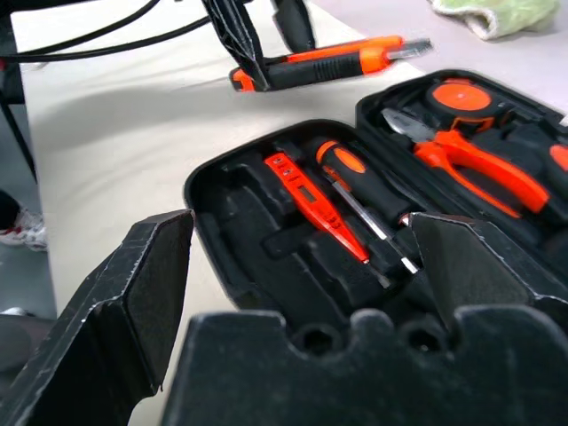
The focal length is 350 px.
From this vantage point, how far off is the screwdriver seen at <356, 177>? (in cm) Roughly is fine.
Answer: Its depth is about 24 centimeters.
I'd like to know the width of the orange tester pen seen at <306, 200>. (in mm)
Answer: I'd estimate 20 millimeters.
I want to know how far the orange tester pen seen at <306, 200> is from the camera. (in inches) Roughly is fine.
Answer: The depth is 9 inches.
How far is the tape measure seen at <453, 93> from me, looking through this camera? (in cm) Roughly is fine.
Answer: It's about 29 centimeters away.
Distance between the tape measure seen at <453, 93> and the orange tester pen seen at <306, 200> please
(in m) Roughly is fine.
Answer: About 0.16 meters.
